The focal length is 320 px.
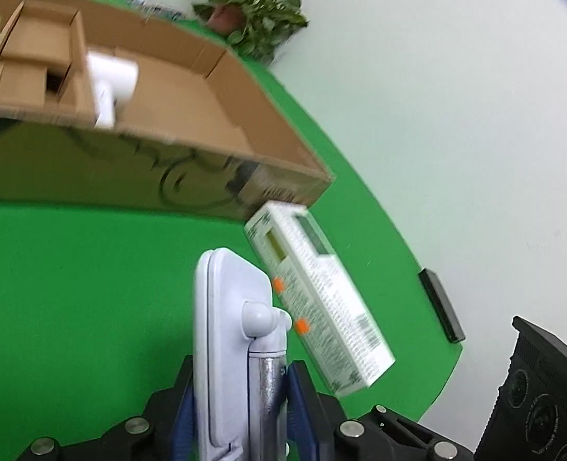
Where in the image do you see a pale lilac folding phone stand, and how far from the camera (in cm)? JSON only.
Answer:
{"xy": [237, 380], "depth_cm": 9.9}

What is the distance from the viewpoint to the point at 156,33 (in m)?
0.399

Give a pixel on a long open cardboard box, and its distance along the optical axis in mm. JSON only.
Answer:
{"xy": [160, 178], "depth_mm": 206}

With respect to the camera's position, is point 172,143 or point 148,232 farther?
point 148,232

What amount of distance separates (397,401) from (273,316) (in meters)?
0.277

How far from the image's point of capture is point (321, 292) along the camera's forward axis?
0.251 meters

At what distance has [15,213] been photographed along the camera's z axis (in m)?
0.149

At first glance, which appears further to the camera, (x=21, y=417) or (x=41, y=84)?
(x=41, y=84)

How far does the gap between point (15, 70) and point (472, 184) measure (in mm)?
797

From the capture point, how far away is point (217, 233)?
0.273 m

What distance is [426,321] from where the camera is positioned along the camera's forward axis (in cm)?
50.9

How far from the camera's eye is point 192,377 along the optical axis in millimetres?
97

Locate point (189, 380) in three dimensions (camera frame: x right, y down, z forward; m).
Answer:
(-0.031, 0.050, 0.094)

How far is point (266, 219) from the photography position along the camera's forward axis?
0.284 metres

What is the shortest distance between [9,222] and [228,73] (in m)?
0.415

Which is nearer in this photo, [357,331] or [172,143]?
[172,143]

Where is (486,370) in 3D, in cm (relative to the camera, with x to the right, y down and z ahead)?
(47.1, 28.7, 56.2)

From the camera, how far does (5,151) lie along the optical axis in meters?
0.121

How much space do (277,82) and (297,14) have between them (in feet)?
0.954
